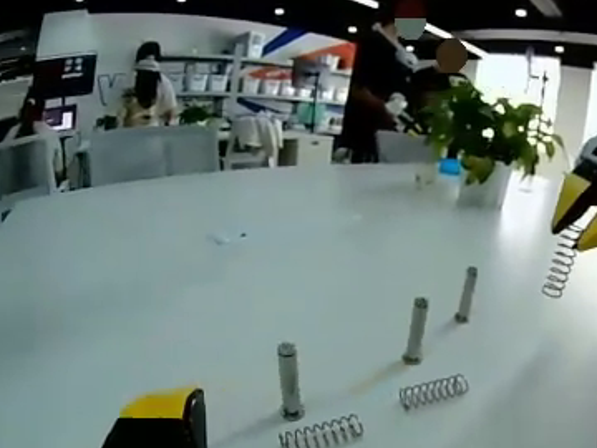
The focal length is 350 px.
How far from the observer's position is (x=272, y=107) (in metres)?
4.720

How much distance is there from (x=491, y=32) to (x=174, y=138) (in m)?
4.482

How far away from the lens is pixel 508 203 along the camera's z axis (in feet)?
2.942

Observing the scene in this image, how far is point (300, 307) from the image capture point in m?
0.352

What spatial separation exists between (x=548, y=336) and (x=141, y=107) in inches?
96.70

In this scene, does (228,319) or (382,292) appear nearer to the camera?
(228,319)

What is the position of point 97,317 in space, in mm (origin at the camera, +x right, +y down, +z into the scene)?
(-216, 89, 312)

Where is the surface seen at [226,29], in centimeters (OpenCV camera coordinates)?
(-119.9, -277.5, 447.5)

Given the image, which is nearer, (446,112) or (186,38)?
(446,112)

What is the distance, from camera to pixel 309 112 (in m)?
4.370

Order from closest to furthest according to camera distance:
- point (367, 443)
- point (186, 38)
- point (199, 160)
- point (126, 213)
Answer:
point (367, 443) < point (126, 213) < point (199, 160) < point (186, 38)

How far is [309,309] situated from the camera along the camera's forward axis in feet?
1.144

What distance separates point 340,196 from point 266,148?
2242 millimetres

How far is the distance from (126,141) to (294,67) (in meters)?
3.392

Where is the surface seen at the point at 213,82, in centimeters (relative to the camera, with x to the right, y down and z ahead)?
(-128.9, -196.3, 458.5)

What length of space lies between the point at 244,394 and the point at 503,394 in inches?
7.80

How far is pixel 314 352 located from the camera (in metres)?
0.282

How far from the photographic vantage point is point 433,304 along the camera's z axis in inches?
13.96

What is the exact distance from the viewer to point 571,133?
3.322m

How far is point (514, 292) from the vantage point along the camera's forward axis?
37.4cm

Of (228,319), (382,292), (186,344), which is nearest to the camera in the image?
(186,344)

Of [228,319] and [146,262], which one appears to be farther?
[146,262]

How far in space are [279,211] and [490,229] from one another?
42.8 centimetres
